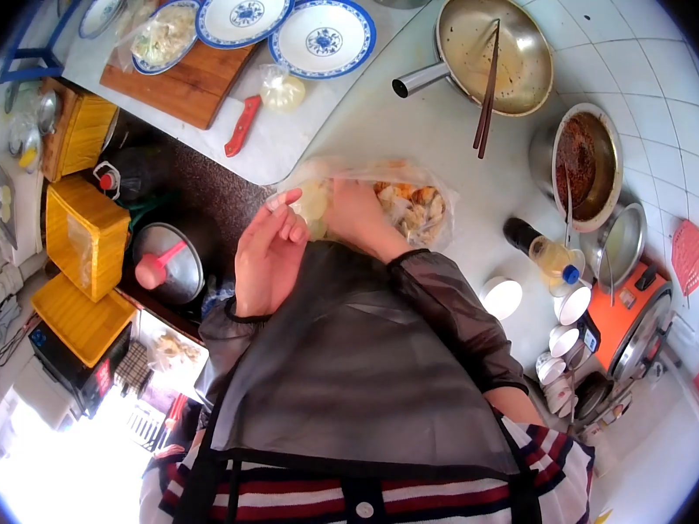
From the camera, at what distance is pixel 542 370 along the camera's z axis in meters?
0.703

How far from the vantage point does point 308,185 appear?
38.4 centimetres

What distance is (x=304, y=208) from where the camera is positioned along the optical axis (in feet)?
1.295

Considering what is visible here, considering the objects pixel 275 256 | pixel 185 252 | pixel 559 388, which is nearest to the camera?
pixel 275 256

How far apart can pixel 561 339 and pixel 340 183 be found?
837mm

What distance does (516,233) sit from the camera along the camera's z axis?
0.481m

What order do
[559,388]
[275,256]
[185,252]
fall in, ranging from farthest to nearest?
[185,252], [559,388], [275,256]

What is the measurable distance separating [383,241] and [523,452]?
0.939ft

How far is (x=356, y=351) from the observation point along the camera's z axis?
220 mm

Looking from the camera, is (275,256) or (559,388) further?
(559,388)

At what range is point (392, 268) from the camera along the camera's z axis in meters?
0.333

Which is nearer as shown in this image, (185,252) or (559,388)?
(559,388)

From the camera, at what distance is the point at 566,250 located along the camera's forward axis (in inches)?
14.85

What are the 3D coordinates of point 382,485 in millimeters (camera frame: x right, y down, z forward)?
(23, 152, 135)

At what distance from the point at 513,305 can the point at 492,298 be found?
0.075 metres

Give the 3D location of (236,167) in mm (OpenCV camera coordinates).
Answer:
(-210, -177, 448)

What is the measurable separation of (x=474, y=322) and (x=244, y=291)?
26.7 cm

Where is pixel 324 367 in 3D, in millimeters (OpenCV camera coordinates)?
(-19, 83, 199)

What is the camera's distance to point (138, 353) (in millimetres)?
913

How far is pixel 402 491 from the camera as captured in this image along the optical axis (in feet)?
0.436

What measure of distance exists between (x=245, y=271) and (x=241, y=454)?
0.163m

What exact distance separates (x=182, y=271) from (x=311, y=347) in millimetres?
1041
